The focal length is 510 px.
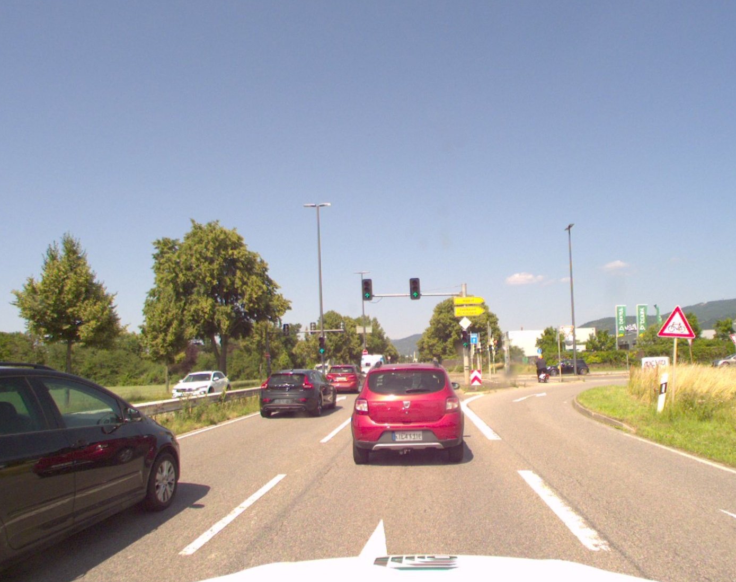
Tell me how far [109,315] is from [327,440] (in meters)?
27.5

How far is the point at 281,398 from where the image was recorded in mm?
14476

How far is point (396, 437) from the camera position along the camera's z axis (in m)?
7.33

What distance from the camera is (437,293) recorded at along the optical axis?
112 ft

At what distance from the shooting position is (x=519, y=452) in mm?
8067

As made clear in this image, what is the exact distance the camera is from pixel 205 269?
51.5 metres

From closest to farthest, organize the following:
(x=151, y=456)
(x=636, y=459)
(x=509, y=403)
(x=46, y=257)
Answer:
(x=151, y=456)
(x=636, y=459)
(x=509, y=403)
(x=46, y=257)

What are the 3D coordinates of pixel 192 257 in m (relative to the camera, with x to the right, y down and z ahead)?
(-16.66, -2.93, 51.79)

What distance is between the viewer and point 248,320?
5718cm

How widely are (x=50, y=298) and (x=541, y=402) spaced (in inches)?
1083

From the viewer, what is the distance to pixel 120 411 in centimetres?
485

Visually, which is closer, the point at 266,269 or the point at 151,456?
the point at 151,456

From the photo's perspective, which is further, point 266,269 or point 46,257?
point 266,269

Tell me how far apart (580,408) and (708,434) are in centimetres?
567

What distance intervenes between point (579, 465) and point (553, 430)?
12.5 ft

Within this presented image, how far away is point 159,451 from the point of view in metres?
5.64

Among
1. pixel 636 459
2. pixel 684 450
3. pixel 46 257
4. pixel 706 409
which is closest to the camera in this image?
pixel 636 459

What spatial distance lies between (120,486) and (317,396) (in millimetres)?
10694

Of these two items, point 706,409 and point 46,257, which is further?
point 46,257

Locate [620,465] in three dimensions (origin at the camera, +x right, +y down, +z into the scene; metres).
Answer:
(3.60, 2.45, 6.82)

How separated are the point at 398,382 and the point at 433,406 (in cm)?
60

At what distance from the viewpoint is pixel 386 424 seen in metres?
7.25

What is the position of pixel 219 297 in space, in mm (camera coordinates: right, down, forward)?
(-15383, 851, 55784)
